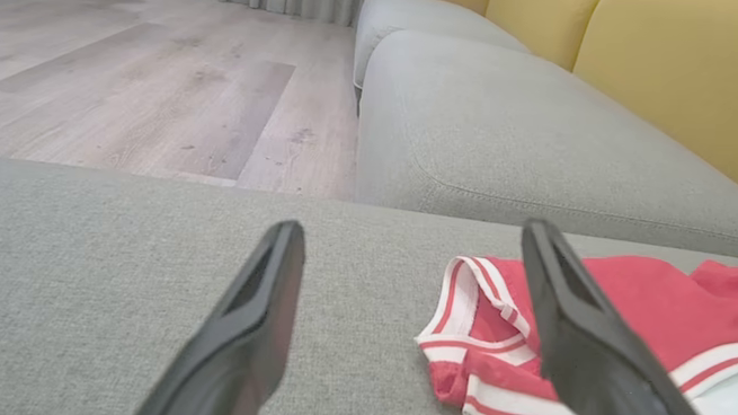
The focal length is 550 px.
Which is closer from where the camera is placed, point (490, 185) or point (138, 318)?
point (138, 318)

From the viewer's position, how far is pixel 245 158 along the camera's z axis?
138.2 centimetres

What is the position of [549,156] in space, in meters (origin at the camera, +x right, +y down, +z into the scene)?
(0.235, -0.066, 0.701)

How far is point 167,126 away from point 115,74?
45.8cm

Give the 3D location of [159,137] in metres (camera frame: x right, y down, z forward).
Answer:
(-0.521, -0.177, 1.415)

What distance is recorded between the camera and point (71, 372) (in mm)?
238

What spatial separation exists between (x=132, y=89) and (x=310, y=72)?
77.1 cm

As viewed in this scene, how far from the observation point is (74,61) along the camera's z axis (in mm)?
1829

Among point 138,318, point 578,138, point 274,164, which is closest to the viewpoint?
point 138,318

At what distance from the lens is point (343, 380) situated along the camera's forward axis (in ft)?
0.838

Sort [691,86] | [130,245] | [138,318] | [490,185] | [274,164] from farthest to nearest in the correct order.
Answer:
[274,164]
[691,86]
[490,185]
[130,245]
[138,318]

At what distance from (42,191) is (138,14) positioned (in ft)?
8.396

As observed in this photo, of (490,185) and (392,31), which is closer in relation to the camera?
(490,185)

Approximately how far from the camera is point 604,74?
1.423m

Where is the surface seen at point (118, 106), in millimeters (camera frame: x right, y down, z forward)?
(-679, -276, 1544)

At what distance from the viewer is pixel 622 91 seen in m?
1.311

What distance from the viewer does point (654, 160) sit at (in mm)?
799

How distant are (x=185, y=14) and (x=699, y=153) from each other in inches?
101.49

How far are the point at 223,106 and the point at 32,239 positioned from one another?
4.750 feet

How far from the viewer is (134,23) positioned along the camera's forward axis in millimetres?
2447

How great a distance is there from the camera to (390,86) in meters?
1.040

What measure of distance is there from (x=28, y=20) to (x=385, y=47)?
5.140ft

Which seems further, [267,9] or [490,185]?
[267,9]
